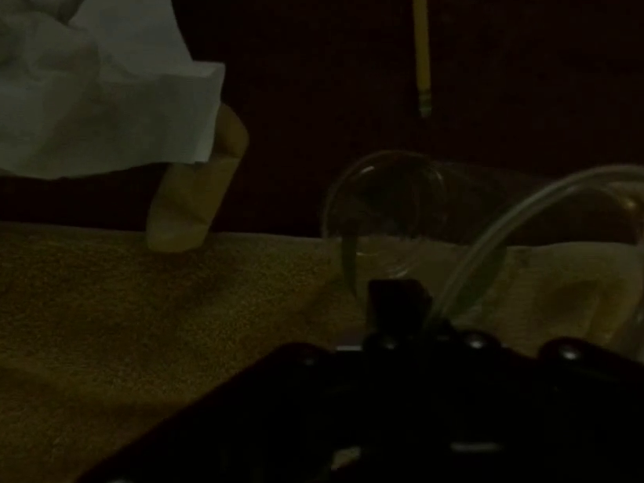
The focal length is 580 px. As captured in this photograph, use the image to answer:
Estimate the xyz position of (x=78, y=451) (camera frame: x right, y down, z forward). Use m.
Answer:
(-0.128, 0.110, 0.296)

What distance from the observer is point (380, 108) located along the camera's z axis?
0.29 meters

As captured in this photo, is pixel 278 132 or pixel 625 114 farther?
pixel 625 114

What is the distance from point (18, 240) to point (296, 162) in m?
0.13

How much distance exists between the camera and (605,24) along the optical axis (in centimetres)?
32.8

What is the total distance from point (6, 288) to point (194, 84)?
0.13 meters

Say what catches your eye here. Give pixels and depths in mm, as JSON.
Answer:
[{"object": "pencil", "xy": [420, 41], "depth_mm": 285}]

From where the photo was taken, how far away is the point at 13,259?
250 millimetres

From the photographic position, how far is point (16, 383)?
0.27m

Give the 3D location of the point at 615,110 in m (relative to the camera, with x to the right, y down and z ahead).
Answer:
(0.179, -0.080, 0.360)

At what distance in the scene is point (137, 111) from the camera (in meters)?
0.24

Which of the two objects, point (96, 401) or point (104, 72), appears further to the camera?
point (96, 401)

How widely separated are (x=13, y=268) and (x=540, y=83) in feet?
0.95

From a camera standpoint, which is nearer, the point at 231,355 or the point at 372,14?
the point at 372,14

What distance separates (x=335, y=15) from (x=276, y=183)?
84 millimetres

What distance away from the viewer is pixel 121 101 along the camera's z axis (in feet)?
0.78

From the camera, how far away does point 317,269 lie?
307mm

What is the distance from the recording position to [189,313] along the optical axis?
0.29m
